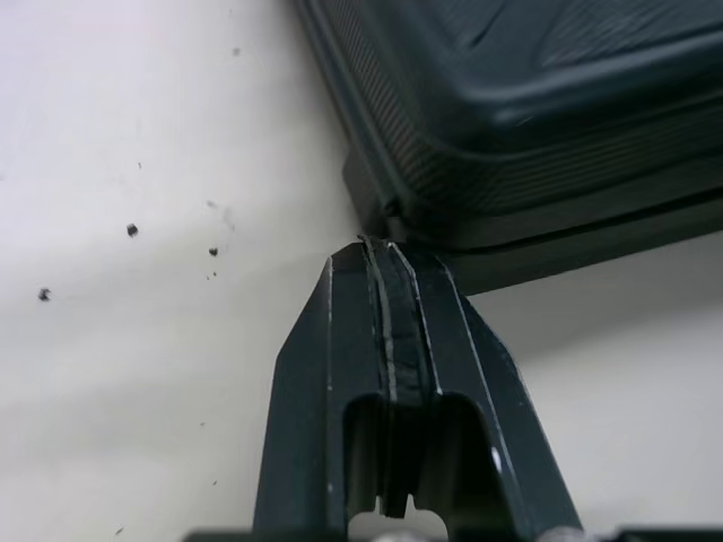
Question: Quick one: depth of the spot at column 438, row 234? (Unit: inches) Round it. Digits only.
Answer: 3

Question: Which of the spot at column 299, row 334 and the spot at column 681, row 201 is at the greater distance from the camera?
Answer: spot at column 681, row 201

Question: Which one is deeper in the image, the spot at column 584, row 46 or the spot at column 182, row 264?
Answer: spot at column 182, row 264

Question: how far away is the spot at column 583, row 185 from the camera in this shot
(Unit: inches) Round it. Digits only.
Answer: 3

